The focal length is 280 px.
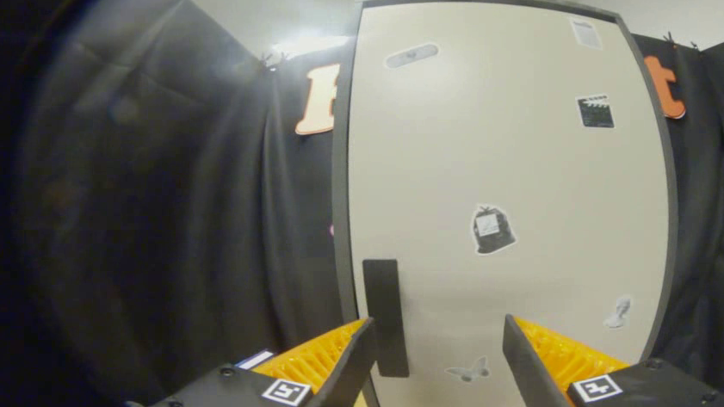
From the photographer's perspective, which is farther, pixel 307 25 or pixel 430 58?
pixel 307 25

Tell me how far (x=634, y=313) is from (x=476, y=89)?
1.142 feet

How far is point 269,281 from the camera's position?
966 millimetres

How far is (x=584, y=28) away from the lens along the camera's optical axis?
21.5 centimetres

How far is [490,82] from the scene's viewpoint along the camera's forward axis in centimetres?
24.5

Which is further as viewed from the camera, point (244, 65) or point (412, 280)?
point (244, 65)

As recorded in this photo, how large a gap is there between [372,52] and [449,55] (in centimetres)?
8.8

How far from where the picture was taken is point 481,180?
0.241m

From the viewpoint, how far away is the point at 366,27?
29.0 centimetres

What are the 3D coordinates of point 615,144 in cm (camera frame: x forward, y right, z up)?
(20.3, 26.1, 7.7)

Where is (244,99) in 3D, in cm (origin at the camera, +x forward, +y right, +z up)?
(98.4, -49.8, 45.4)

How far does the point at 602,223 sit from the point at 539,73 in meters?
0.200

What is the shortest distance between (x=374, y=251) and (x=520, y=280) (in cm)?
14.3

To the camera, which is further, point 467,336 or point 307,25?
point 307,25

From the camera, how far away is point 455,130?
251 mm

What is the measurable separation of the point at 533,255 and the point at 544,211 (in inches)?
1.97

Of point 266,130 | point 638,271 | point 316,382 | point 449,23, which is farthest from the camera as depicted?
point 266,130

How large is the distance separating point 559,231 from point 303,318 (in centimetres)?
94.0

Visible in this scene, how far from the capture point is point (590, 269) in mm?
205

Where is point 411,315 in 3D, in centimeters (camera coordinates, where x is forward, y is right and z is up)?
(25.1, 4.2, -12.4)

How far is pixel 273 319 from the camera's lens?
0.940 m

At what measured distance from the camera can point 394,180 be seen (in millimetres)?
263

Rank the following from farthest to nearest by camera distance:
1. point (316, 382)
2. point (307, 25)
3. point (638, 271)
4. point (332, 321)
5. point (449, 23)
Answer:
point (307, 25) → point (332, 321) → point (449, 23) → point (638, 271) → point (316, 382)
